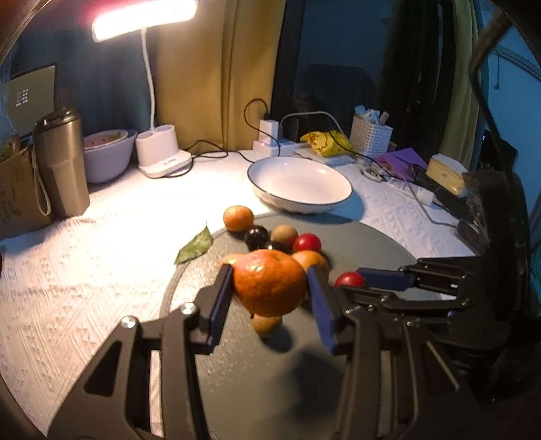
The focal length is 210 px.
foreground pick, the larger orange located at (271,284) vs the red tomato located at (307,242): the larger orange
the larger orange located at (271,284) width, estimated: 0.039 m
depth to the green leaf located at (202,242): 0.228 m
